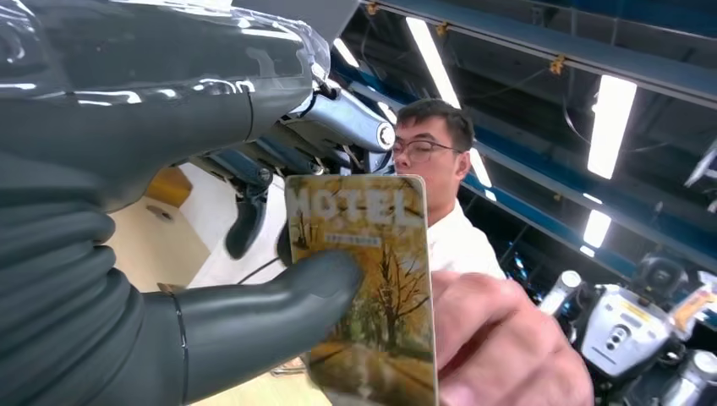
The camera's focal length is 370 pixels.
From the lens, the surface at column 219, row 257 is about 52.0 cm away.
